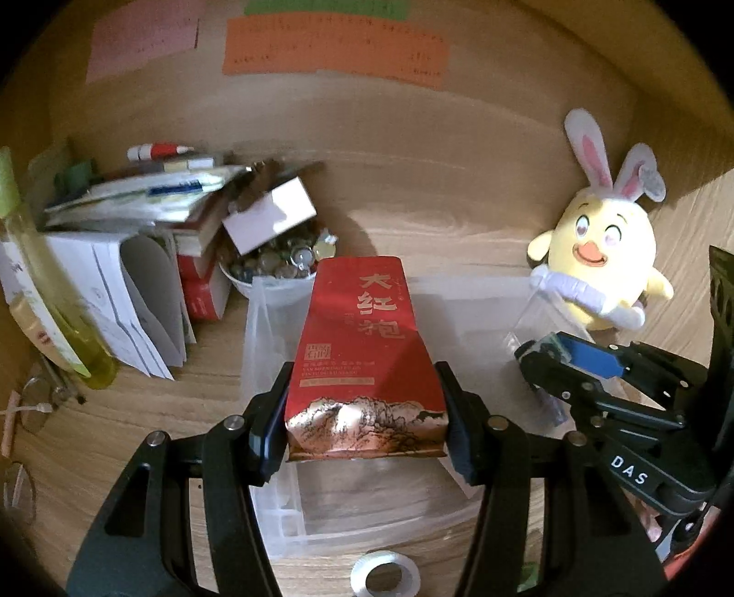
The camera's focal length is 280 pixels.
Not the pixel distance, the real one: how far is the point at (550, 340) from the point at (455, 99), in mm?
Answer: 238mm
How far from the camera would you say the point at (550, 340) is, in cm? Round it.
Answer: 16cm
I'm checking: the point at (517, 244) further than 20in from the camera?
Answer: no
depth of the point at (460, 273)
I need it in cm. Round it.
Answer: 36cm
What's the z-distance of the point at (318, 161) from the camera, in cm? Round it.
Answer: 25cm
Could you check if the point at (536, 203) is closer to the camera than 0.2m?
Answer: no
